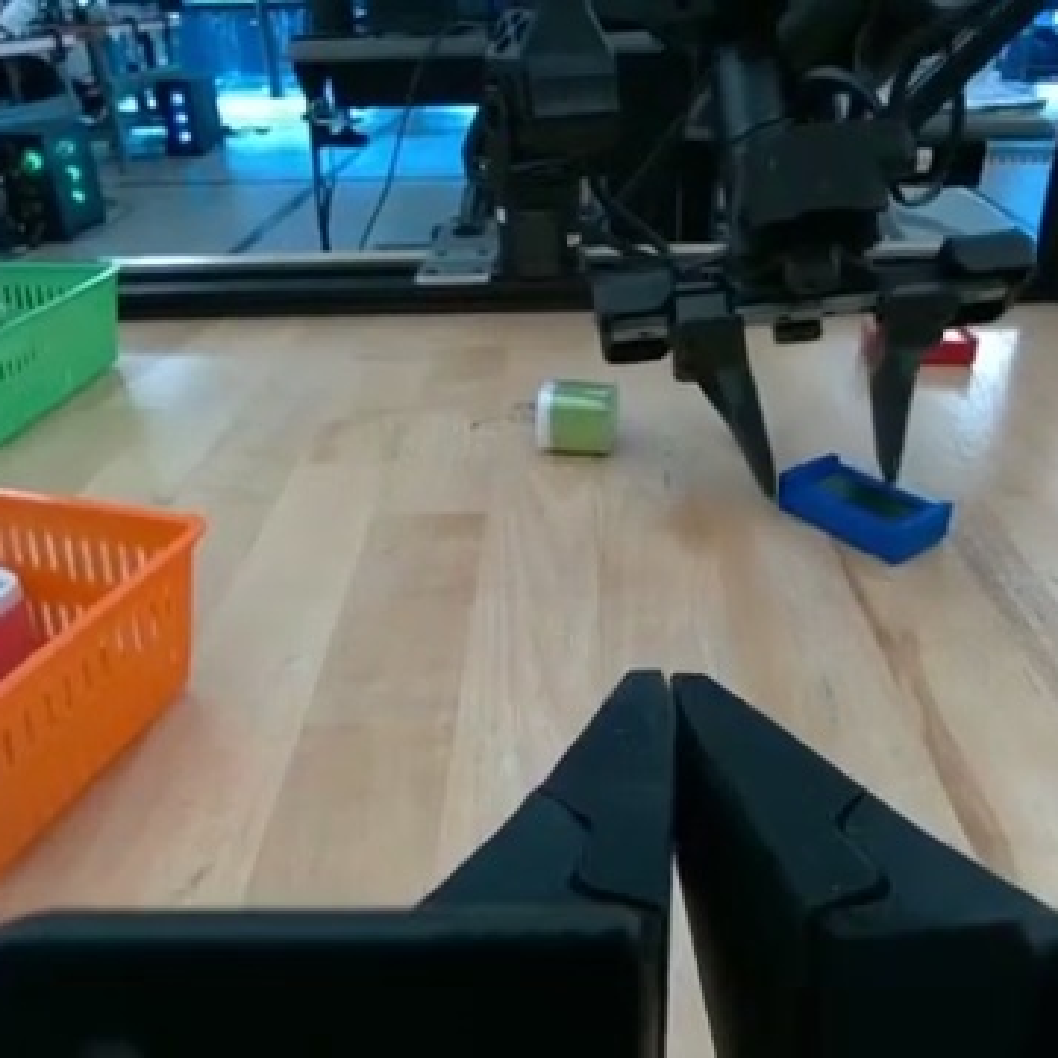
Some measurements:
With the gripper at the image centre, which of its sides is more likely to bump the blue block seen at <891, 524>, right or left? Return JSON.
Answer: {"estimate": "right"}
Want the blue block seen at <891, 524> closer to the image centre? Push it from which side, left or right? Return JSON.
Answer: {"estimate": "right"}
